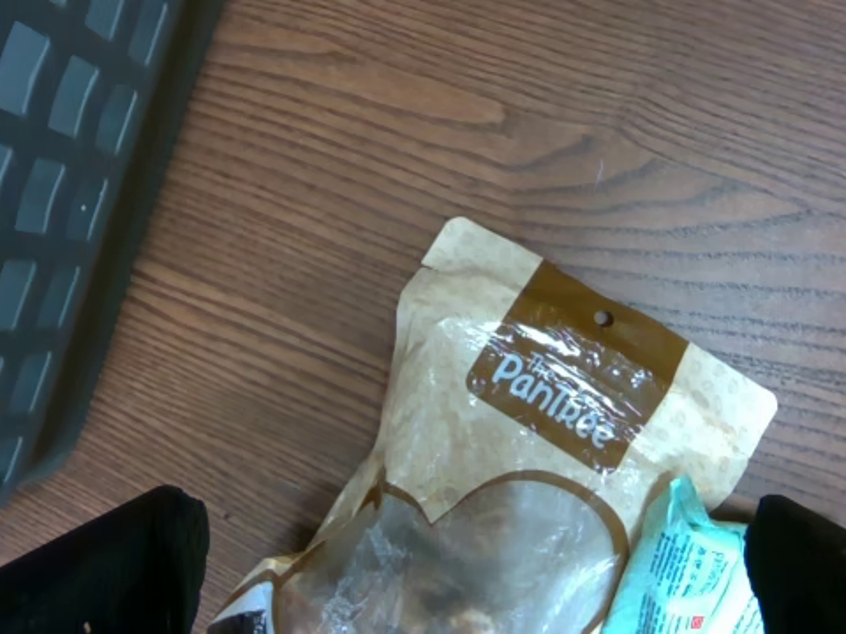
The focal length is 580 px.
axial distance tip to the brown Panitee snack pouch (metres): 0.12
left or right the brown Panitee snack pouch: right
